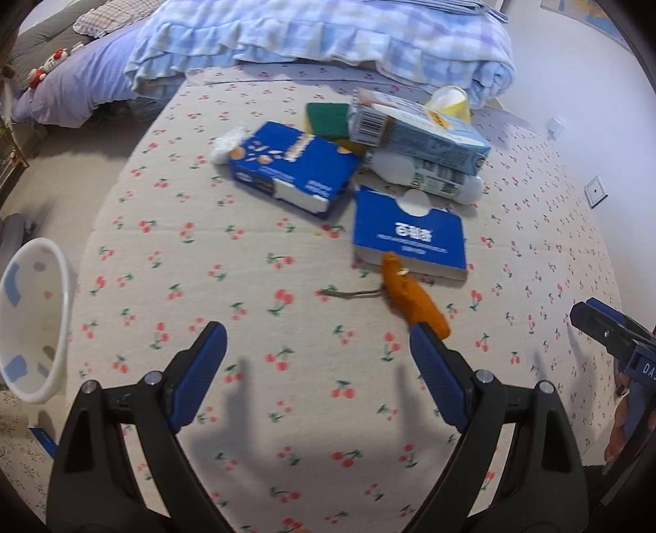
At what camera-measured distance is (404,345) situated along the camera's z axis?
0.152 meters

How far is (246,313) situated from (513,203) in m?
0.309

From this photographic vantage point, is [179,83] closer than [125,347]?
No

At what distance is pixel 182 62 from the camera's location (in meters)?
0.282

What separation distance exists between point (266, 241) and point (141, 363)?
0.409 feet

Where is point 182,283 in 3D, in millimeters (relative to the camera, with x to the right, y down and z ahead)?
(-93, 18, 154)

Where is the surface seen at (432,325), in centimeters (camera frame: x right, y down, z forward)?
(7.3, 4.3, 14.4)

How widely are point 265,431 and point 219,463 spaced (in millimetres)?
39

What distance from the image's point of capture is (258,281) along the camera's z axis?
0.531 feet

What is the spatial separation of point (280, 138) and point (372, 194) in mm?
87

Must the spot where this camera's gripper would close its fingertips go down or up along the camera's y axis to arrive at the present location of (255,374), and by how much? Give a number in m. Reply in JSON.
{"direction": "down", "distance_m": 0.034}

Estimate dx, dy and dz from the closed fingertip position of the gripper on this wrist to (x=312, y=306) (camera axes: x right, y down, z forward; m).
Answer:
(-0.003, -0.004, 0.028)

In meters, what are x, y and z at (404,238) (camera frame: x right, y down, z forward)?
(0.059, -0.014, 0.165)

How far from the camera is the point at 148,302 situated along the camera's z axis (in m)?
0.144

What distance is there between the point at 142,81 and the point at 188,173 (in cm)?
35.4

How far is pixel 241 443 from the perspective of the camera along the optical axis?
0.375 feet

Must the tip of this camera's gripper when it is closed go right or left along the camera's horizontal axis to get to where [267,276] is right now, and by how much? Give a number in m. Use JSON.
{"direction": "left", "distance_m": 0.033}

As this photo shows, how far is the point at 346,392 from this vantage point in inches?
5.36

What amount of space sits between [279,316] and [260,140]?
0.139 metres

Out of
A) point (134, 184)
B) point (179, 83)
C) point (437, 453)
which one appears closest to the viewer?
point (437, 453)

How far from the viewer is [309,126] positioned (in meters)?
0.200

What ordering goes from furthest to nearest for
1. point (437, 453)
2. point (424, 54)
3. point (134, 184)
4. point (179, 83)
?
point (179, 83)
point (424, 54)
point (134, 184)
point (437, 453)

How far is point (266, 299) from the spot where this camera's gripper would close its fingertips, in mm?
43

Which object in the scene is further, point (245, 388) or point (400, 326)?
point (400, 326)

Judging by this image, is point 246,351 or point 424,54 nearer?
point 246,351

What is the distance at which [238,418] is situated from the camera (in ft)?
0.399

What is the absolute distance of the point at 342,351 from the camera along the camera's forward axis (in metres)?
0.147
